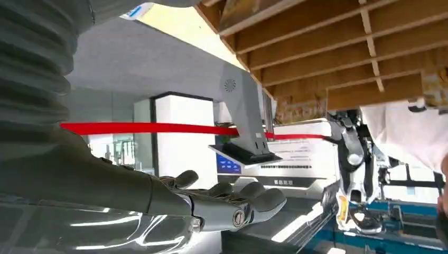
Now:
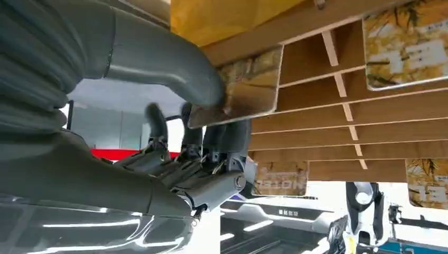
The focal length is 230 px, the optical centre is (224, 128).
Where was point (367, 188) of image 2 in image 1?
[359, 149]
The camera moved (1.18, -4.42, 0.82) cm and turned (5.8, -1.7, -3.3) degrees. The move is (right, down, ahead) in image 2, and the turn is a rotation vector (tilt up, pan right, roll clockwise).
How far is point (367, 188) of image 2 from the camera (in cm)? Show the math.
Match in image 1: (359, 149)
Lens distortion: small
Corrected for the turn = (359, 149) rotated by (-5.8, 1.7, 3.3) degrees = (368, 182)
Parallax in y = 182 - 188 = -6 px, too small to triangulate
Depth ~ 162.1 cm
